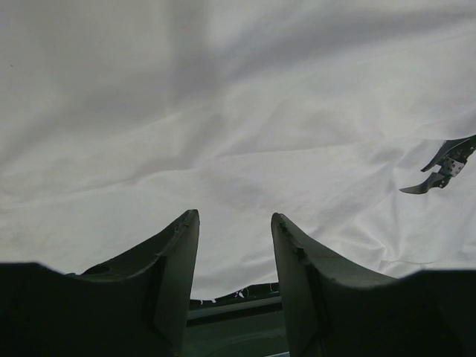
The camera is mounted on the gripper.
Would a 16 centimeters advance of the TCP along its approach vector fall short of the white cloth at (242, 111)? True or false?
False.
